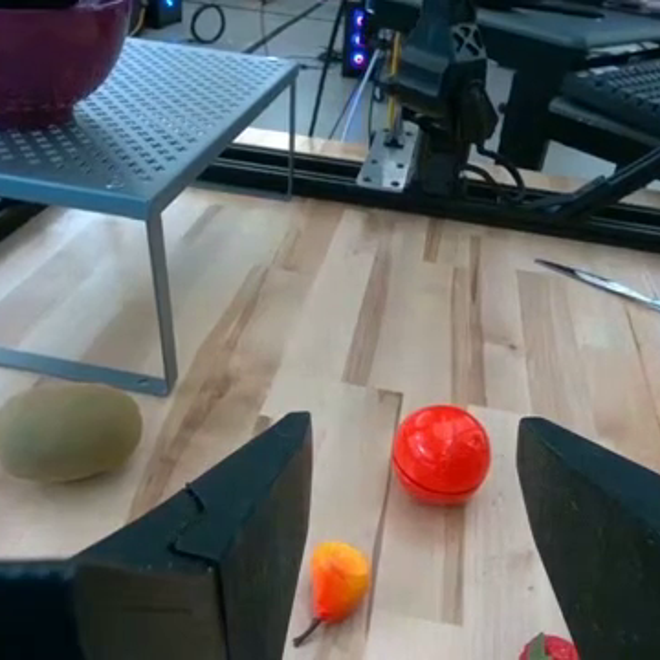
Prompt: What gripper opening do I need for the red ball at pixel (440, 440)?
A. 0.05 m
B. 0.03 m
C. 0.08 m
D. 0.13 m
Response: A

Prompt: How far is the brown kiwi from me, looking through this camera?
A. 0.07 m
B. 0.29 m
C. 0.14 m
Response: B

